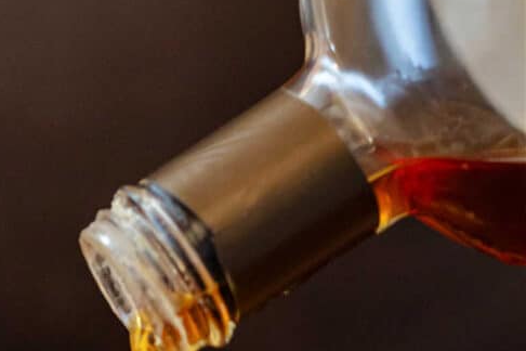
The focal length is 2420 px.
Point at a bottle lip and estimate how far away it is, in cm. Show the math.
Position in the image: (158, 272)
Edge pixels: (114, 196), (204, 345)
Span in pixels = sqrt((204 - 114)^2 + (345 - 196)^2) = 174 px
Real span: about 2.9 cm
Distance from the camera = focal length * real span / span in pixels = 2420 * 2.9 / 174 = 40.3 cm
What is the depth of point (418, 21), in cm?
42.3
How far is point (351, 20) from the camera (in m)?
0.43
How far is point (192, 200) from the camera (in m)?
0.39
